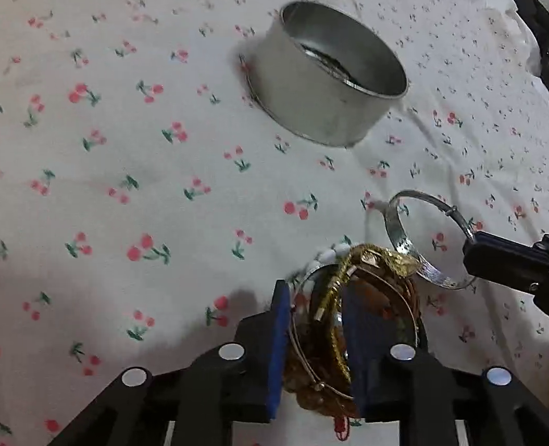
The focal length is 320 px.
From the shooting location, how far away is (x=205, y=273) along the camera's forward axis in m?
0.139

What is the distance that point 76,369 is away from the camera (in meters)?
0.102

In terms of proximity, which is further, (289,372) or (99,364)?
(289,372)

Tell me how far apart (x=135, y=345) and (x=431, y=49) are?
0.411 meters

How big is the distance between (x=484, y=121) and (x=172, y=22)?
334mm

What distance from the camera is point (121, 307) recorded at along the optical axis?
12.0cm

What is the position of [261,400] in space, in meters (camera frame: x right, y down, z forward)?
(-0.004, 0.041, 0.066)

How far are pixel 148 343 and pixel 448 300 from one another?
7.12 inches

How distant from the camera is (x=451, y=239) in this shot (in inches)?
8.09

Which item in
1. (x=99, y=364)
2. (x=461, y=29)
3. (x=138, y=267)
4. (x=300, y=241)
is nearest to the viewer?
(x=99, y=364)

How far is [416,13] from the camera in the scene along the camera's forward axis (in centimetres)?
35.2

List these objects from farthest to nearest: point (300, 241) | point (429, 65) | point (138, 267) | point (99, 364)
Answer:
point (429, 65)
point (300, 241)
point (138, 267)
point (99, 364)

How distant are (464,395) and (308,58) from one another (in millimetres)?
159

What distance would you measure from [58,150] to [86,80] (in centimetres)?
4.3

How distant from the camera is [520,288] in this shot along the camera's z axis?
12.2 centimetres

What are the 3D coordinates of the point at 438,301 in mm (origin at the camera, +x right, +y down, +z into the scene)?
(106, 53, 187)

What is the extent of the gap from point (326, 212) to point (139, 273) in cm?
10.0

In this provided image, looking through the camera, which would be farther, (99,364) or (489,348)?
(489,348)

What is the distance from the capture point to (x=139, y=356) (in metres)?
0.116

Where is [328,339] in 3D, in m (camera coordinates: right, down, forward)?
(0.022, 0.049, 0.128)

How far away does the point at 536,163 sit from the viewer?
1.107 feet

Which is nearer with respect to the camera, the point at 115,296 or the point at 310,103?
the point at 115,296

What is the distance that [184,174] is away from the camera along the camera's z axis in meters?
0.146
